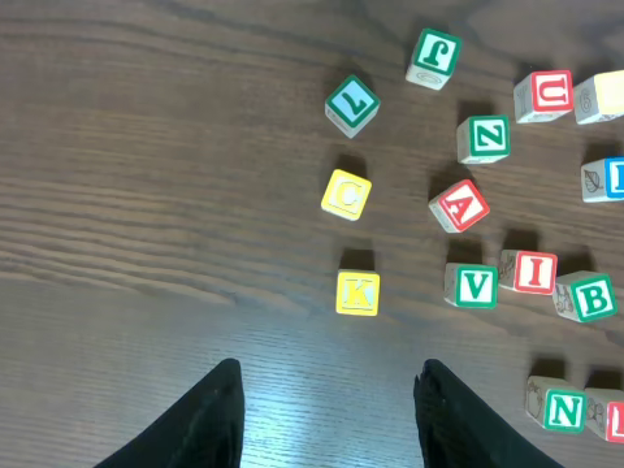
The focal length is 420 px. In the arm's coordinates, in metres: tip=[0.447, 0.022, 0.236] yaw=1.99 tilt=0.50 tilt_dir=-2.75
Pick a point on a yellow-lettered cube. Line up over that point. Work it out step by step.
Yellow-lettered cube: pixel (347, 189)
Going straight down, the gripper lands at: (319, 290)
Gap right in the image ≈ 0.019 m
Gap up in the image ≈ 0.077 m
Image right, in the arm's axes = (cos(yaw), sin(yaw)) = (cos(1.99), sin(1.99)) = (-0.407, 0.913)
Image up, in the arm's axes = (-sin(yaw), cos(yaw)) = (-0.913, -0.407)
Move = gap right · image right + gap up · image up = 0.019 · (-0.407, 0.913) + 0.077 · (-0.913, -0.407) = (-0.078, -0.014) m
Target = tip + move = (0.447, 0.022) + (-0.078, -0.014) = (0.369, 0.008) m
Distance to move = √((-0.078)² + (-0.014)²) = 0.079 m
Lined up to begin with (within 0.02 m)? 0.079 ≥ 0.02, so no
